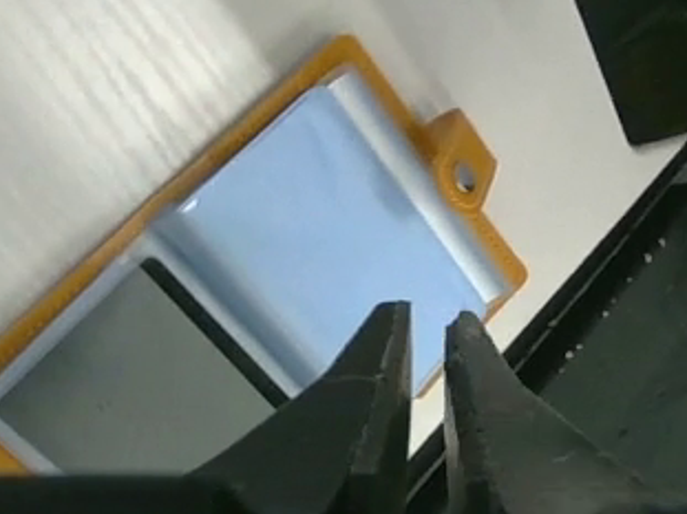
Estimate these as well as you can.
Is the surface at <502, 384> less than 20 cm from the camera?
yes

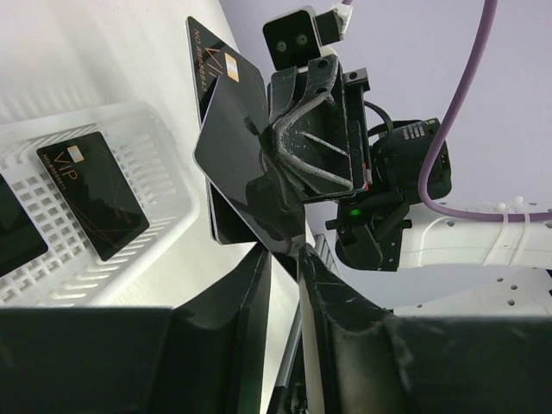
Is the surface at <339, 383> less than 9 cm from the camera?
yes

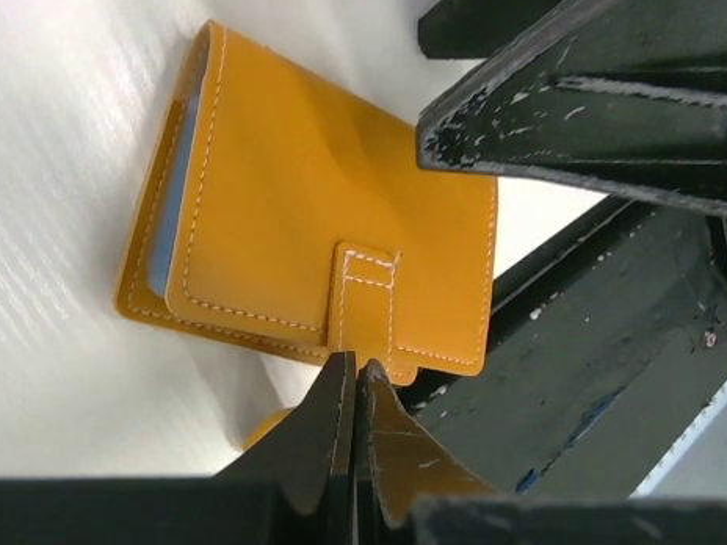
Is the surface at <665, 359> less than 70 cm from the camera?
yes

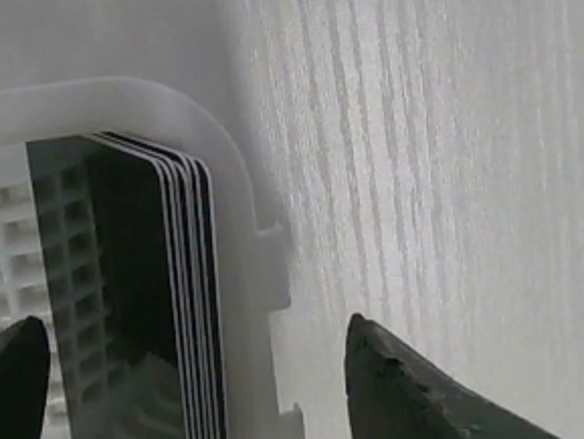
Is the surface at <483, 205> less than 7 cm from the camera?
no

